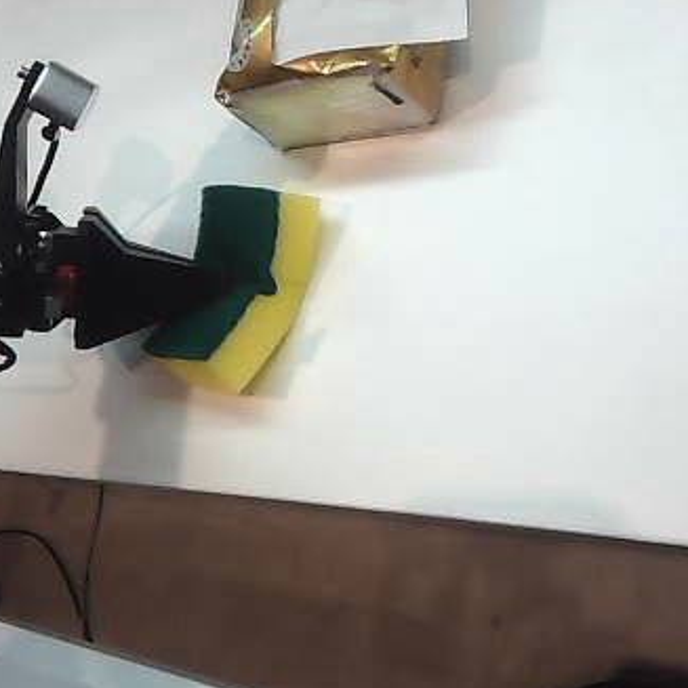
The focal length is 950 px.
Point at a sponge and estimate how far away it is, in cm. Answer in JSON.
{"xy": [259, 234], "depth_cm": 46.0}
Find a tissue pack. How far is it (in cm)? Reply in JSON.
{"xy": [329, 97], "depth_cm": 43.0}
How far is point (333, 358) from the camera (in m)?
0.440
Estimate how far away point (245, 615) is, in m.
1.491
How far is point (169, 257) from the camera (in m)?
0.463
